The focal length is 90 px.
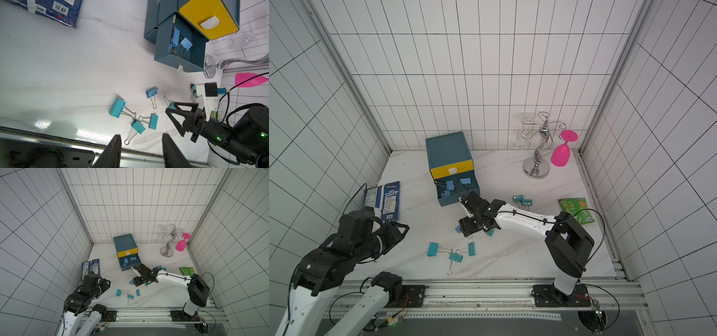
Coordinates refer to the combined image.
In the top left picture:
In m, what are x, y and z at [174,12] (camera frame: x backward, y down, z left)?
(-0.241, -0.173, -0.089)

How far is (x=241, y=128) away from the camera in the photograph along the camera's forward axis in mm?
200

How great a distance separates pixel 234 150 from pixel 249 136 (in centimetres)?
4.6

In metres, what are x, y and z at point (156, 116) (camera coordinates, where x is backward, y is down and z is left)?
(-0.383, 0.122, -0.073)

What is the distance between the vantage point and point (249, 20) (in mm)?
497

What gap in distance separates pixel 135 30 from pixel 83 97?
27.5 cm

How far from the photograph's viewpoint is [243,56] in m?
0.676

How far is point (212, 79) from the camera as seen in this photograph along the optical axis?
68.7cm

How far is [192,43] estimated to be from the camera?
1.249 ft

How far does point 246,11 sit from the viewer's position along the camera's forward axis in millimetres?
471

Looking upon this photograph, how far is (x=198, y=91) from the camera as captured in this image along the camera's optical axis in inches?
9.06

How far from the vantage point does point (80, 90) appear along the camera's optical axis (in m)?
0.254

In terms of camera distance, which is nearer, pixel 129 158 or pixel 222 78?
pixel 129 158

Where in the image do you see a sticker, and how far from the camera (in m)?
(60,7), 0.213 m

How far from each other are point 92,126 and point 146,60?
27.8cm

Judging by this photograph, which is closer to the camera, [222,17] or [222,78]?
[222,17]

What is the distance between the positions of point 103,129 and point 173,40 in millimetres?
336

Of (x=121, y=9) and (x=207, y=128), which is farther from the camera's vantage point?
(x=121, y=9)
